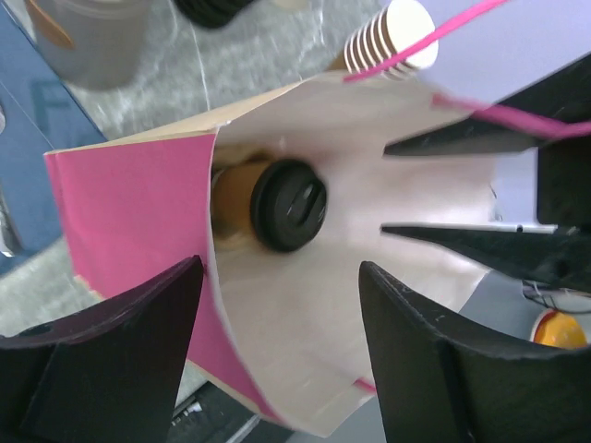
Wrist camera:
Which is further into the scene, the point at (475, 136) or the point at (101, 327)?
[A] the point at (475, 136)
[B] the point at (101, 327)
A
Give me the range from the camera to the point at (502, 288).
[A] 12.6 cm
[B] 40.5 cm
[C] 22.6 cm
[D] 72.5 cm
D
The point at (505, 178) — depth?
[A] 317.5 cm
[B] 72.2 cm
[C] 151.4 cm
B
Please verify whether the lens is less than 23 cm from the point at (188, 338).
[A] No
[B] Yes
B
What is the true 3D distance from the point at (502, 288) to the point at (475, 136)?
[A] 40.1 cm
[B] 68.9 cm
B
